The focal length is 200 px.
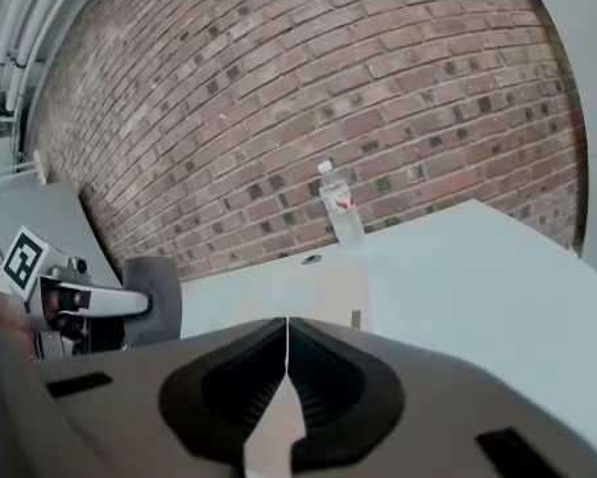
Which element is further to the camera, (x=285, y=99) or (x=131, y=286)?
(x=285, y=99)

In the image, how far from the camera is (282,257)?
0.669 meters

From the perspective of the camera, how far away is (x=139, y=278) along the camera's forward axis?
186 millimetres

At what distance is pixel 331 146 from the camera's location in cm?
50.0

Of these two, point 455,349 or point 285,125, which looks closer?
point 455,349

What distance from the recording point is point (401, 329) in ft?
0.837

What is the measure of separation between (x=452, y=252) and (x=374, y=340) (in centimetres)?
35.4

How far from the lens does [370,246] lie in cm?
48.5

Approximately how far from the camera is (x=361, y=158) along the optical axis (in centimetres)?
49.8

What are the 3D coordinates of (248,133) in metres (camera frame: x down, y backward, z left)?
(-0.308, -0.523, 0.145)

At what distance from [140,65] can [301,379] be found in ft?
3.331

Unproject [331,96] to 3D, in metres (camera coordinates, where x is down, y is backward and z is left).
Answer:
(-0.370, -0.444, -0.091)

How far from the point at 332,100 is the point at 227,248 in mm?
589

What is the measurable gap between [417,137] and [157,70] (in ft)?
2.901

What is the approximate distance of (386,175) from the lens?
1.647ft

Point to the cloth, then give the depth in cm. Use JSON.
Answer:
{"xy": [153, 296], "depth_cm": 18.7}

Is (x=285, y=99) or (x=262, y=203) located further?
(x=262, y=203)

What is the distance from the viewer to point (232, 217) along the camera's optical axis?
647mm
